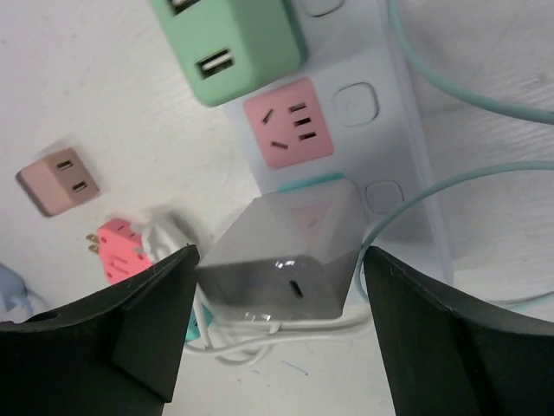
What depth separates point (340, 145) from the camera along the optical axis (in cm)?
14.3

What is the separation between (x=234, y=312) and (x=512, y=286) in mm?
146

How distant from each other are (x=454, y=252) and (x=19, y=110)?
1.037 feet

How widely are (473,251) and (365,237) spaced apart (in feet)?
0.205

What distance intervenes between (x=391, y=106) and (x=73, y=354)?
124 mm

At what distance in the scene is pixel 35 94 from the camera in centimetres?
24.0

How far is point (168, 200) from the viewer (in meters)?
0.241

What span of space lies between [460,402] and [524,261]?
0.418 ft

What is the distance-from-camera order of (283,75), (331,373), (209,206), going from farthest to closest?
(331,373) → (209,206) → (283,75)

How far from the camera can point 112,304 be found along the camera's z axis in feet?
0.272

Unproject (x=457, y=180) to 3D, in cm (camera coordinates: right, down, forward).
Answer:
(8.2, -1.5, 15.9)

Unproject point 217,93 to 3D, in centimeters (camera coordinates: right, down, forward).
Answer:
(-2.0, -3.6, 10.2)

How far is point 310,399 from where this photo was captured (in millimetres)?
296

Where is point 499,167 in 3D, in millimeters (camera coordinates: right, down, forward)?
(97, -20, 151)

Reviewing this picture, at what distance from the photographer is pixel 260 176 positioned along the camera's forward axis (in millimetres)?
166

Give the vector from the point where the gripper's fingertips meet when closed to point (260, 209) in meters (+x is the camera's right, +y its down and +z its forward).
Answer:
(-0.010, -0.020, 0.008)

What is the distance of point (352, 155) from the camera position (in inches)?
5.68

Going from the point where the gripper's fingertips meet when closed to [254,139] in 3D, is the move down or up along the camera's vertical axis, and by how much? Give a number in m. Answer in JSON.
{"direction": "up", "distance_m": 0.052}

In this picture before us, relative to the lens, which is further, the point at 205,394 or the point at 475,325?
the point at 205,394

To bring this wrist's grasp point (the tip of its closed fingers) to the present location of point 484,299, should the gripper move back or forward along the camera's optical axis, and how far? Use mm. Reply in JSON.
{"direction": "forward", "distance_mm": 36}

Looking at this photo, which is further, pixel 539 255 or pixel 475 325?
pixel 539 255

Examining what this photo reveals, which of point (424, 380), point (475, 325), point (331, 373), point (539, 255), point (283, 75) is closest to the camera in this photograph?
point (475, 325)

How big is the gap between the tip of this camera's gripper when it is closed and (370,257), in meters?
0.038

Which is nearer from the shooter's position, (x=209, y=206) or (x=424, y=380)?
(x=424, y=380)

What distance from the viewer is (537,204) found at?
0.153 m

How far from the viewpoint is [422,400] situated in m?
0.087

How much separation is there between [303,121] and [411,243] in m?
0.074
